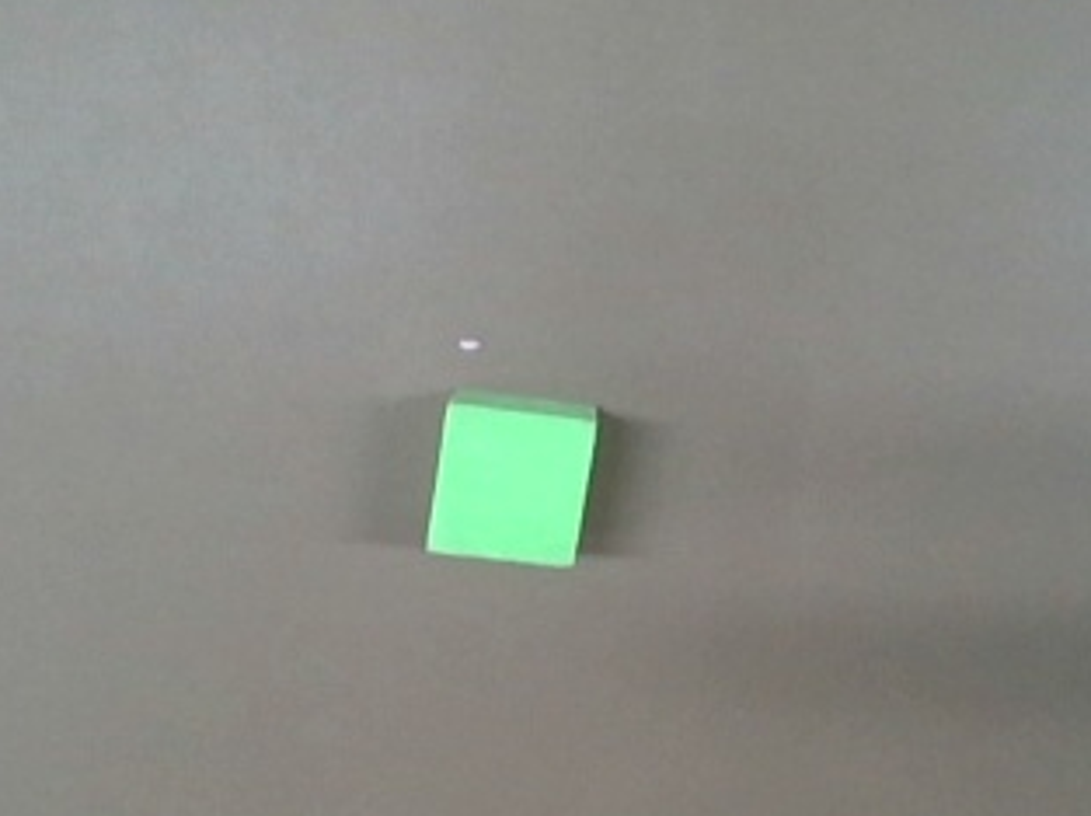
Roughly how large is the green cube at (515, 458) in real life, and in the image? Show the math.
True size ~ 6.4 cm
Edge pixels: (501, 558), (524, 400)
Size in pixels = sqrt((524 - 501)**2 + (558 - 400)**2) = 160 px
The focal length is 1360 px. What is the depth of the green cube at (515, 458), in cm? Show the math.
Distance from the camera = focal length * true size / size in pixels = 1360 * 6.4 / 160 = 54.4 cm
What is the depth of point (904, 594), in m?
0.589
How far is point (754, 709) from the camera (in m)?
0.600
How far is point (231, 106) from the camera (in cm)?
57.5
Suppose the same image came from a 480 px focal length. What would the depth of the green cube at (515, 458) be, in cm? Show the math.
Distance from the camera = focal length * true size / size in pixels = 480 * 6.4 / 160 = 19.2 cm
